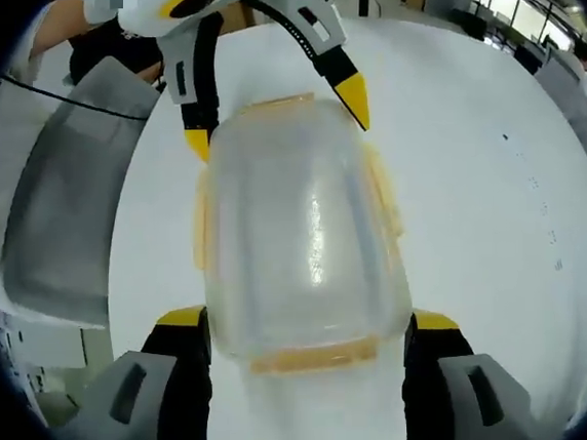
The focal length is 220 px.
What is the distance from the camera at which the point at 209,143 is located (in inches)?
5.97

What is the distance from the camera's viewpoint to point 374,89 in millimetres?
248

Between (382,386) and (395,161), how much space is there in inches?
8.57

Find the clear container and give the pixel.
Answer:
(299, 235)

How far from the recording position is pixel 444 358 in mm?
53

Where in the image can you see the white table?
(491,171)

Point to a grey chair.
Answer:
[65,202]

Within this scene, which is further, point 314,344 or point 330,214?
point 330,214

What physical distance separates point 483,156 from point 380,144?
0.500 feet

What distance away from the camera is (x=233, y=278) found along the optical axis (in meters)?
0.11

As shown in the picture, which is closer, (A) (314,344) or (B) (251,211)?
(A) (314,344)

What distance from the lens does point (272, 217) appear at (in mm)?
122

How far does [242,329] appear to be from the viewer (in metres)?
0.10

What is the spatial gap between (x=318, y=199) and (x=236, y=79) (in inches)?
12.02

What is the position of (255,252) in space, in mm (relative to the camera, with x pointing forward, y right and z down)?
(115, -21, 18)

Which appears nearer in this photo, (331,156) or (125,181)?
(331,156)

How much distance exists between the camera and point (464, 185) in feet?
0.60

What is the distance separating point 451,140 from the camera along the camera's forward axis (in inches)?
8.05

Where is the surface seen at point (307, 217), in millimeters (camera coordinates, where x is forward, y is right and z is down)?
(119, 8, -1)

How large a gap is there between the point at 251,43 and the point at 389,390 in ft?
2.01
